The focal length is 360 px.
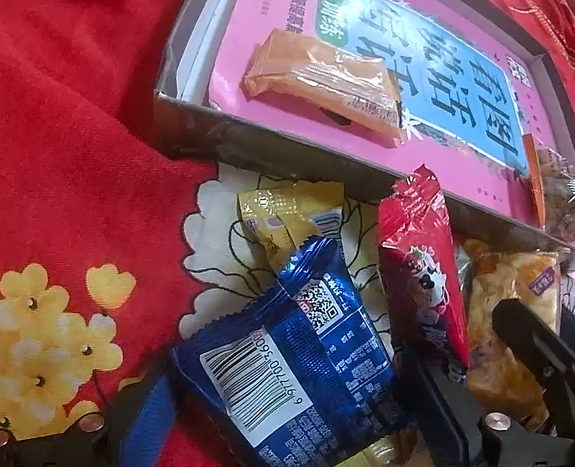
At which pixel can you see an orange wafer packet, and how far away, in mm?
(324, 82), 139 mm

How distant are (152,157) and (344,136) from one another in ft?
0.28

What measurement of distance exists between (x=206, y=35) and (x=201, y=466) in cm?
17.2

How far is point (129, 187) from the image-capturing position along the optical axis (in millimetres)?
111

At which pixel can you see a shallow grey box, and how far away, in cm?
(249, 149), 11.8 cm

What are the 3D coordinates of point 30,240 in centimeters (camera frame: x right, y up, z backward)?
(-8.3, -0.1, -9.3)

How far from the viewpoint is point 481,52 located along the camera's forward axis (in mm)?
241

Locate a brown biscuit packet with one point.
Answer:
(567, 201)

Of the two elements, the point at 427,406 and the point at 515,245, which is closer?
the point at 427,406

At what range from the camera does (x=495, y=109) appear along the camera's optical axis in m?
0.22

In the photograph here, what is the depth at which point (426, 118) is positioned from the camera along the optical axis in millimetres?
182

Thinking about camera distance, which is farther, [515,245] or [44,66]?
[515,245]

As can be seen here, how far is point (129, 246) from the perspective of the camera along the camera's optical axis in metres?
0.11

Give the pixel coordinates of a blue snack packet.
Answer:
[301,380]

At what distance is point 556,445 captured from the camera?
0.06m

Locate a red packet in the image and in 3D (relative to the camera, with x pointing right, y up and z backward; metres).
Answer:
(422,264), at (0.037, -0.008, -0.092)

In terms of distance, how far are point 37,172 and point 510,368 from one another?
19.9cm

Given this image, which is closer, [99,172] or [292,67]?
[99,172]

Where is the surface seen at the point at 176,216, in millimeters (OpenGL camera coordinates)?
(-38, 6, -119)

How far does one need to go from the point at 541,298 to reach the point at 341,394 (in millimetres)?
114

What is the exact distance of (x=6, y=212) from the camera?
0.09m

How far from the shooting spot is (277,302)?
3.82 inches

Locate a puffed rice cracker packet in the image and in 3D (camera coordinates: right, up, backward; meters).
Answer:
(491, 351), at (0.091, -0.052, -0.134)
